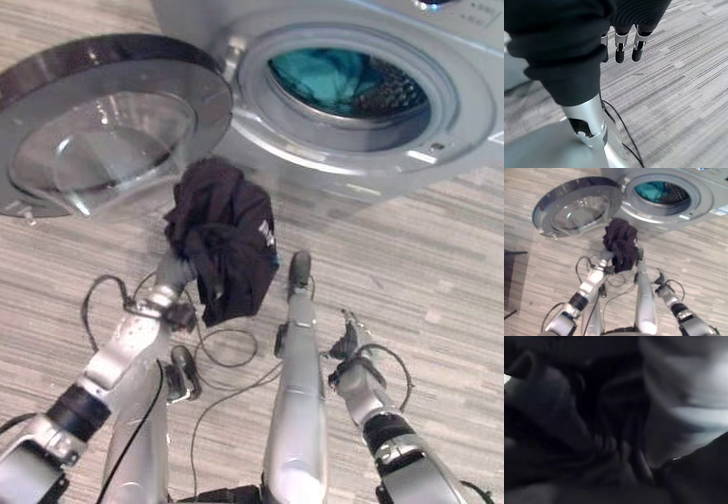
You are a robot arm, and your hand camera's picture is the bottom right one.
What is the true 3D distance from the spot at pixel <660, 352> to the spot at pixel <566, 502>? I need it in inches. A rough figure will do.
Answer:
They're about 2 inches apart.
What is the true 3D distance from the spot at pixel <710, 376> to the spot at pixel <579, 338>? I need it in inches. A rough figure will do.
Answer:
They're about 2 inches apart.
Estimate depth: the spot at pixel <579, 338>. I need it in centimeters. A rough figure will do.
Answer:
About 9 centimeters.
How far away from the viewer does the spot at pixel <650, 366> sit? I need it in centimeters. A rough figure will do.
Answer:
Looks like 6 centimeters.
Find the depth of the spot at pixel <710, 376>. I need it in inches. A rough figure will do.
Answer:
Around 2 inches.
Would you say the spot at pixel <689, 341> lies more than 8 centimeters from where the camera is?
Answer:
no
